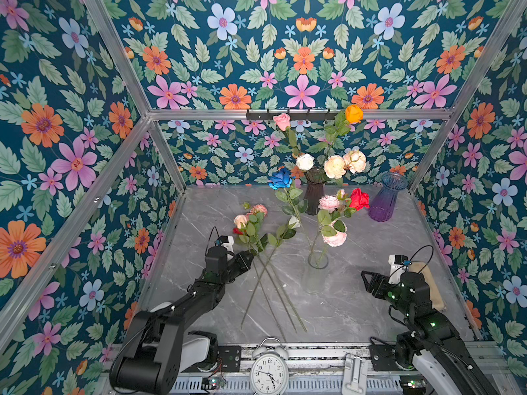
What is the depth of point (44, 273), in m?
0.534
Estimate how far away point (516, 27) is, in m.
0.712
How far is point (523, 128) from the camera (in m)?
0.688
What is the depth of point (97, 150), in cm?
72.8
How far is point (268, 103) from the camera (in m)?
0.924
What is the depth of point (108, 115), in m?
0.764
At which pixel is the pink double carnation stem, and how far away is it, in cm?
(333, 230), 64.0 cm
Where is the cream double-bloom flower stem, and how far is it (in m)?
(336, 166), 0.776 m
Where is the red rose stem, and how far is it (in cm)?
(359, 199), 59.5 cm
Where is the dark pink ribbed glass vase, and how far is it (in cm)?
(314, 177), 93.0 cm
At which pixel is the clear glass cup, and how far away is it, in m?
(317, 263), 0.792 m
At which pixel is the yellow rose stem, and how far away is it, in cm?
(353, 113), 86.1 cm
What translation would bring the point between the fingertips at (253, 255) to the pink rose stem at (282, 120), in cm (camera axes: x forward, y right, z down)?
-5.1, 11.0, -48.2
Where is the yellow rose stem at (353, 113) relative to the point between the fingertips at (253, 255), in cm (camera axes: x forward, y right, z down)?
-3.6, 36.4, -51.4
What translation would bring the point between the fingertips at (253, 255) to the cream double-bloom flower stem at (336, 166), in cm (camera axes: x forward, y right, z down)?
-12.0, 28.3, -31.0
